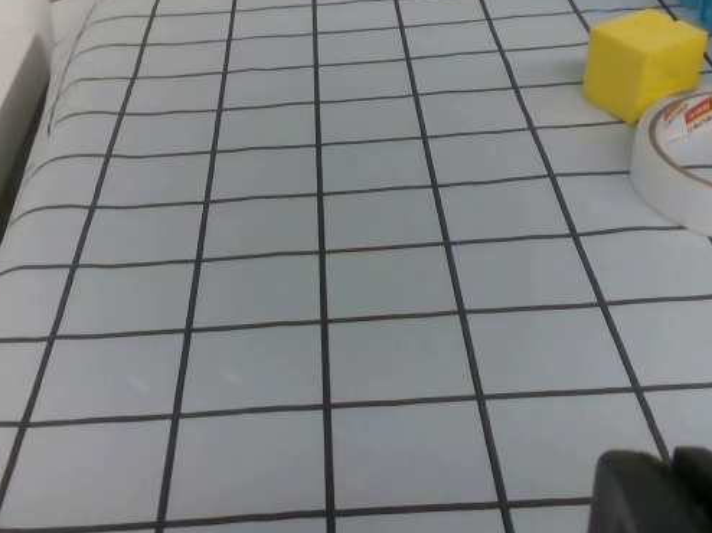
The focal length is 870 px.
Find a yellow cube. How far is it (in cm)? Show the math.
Location: (644, 52)
Edges: (629, 123), (654, 10)
Size in pixels = sqrt((654 - 629)^2 + (123 - 10)^2) = 116 px
Physical size: about 5.4 cm
Depth = focal length * physical size / size in pixels = 870 * 5.4 / 116 = 40.5 cm
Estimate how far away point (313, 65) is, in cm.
48.2
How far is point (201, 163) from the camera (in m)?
0.409
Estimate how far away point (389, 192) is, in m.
0.381
